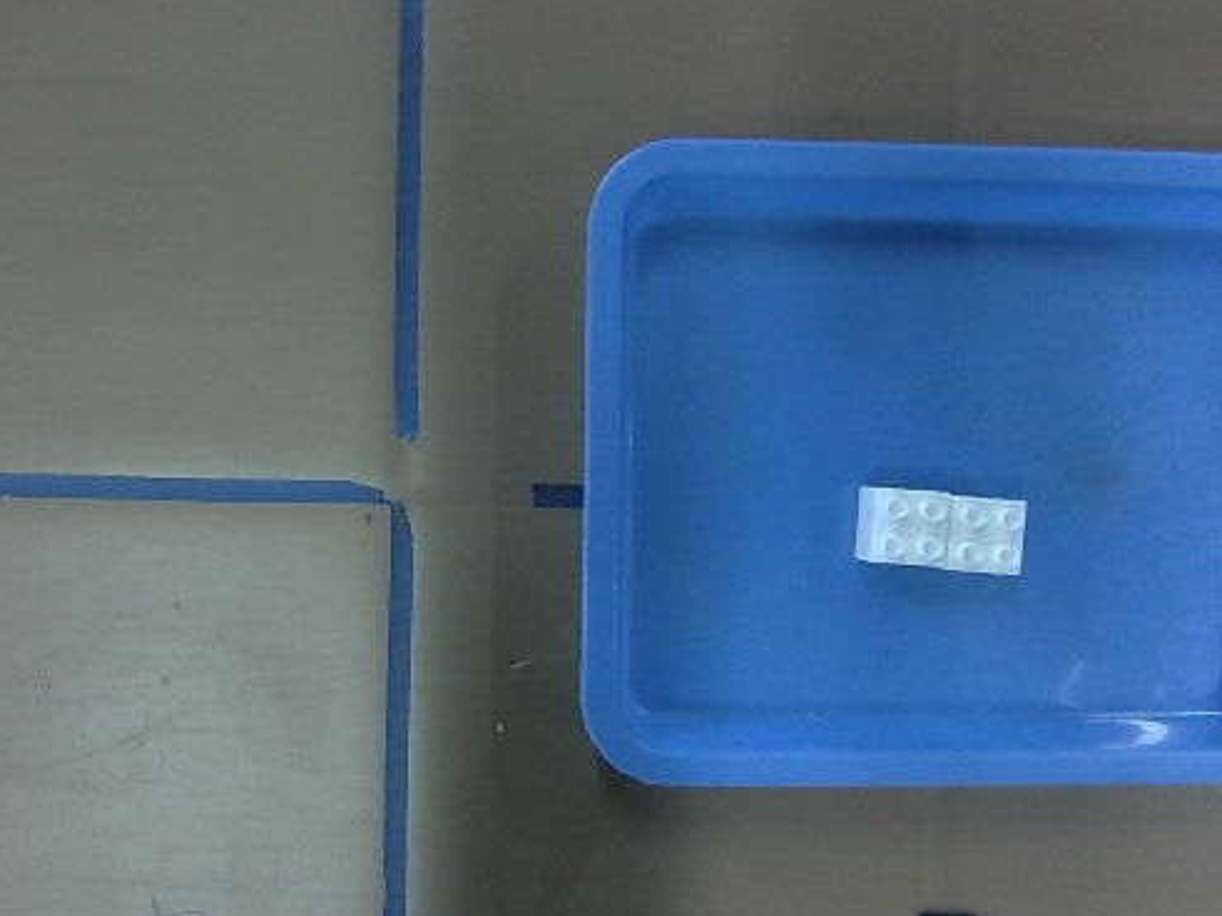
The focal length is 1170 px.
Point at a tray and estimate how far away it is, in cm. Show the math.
Pixel: (620, 411)
Opposite edges: (923, 145), (923, 785)
Size in pixels = 785 - 145 = 640 px
Real size ≈ 25.9 cm
Depth = focal length · real size / size in pixels = 1170 · 25.9 / 640 = 47.3 cm
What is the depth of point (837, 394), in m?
0.498
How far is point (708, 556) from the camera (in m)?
0.506
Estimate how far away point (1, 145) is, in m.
0.472
